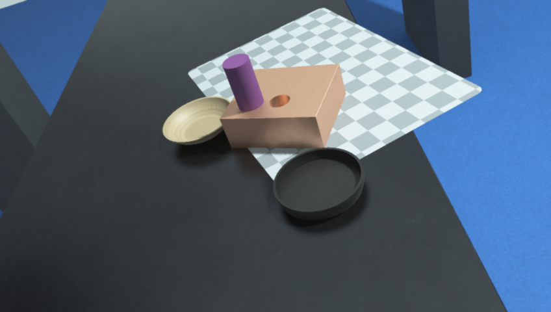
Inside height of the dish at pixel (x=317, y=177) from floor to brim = 1.4 centimeters
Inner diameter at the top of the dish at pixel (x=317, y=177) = 10.4 centimeters
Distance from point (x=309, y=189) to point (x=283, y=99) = 15.6 centimeters
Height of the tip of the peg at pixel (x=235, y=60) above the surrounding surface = 6.9 centimeters
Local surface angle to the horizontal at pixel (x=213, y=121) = 0°
